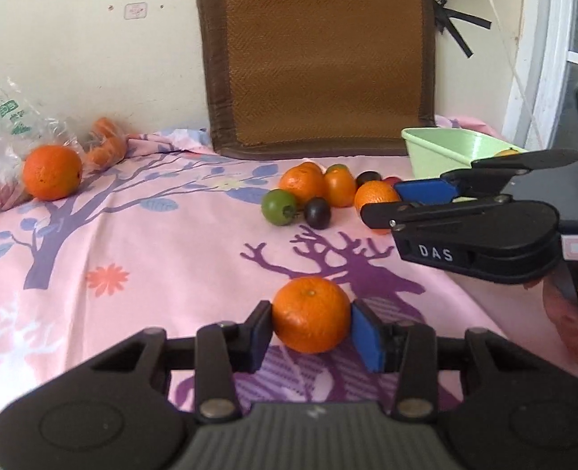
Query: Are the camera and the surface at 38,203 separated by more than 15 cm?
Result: yep
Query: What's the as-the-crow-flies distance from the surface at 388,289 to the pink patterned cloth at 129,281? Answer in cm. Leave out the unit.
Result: 17.2
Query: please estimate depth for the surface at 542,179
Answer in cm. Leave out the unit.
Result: 14.7
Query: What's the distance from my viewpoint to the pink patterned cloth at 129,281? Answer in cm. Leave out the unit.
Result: 20.5
